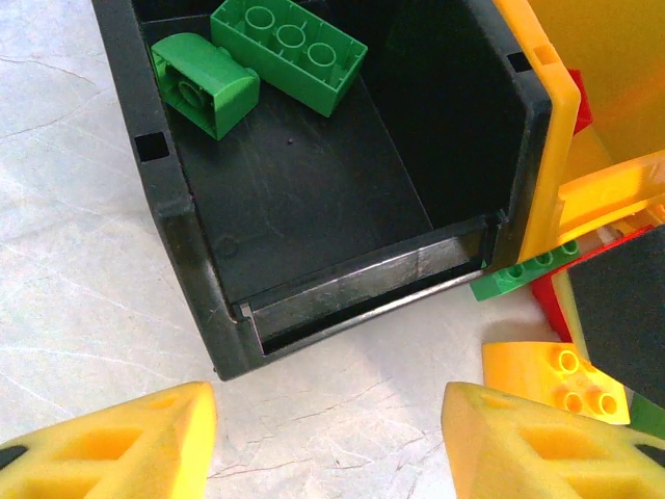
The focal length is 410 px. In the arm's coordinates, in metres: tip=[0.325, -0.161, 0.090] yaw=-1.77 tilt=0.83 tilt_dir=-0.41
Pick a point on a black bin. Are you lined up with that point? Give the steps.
Black bin: at (187, 239)
Spot straight below the gripper: (288, 404)
Offset right in the picture ~ -0.035 m
Offset up in the picture ~ 0.037 m
Picture right, in the arm's axes = (cos(yaw), sin(yaw)) = (cos(-1.77), sin(-1.77)) = (-0.198, -0.980)
Picture up, in the arm's axes = (-sin(yaw), cos(yaw)) = (0.980, -0.198)
Move = offset right * picture right + offset up * picture up = -0.035 * (-0.198, -0.980) + 0.037 * (0.980, -0.198) = (0.043, 0.027) m
Goal = tip + move = (0.325, -0.161) + (0.043, 0.027) = (0.368, -0.134) m
Length of the move = sqrt(0.043**2 + 0.027**2) = 0.051 m
Lined up (within 0.02 m)? 0.051 >= 0.02, so no
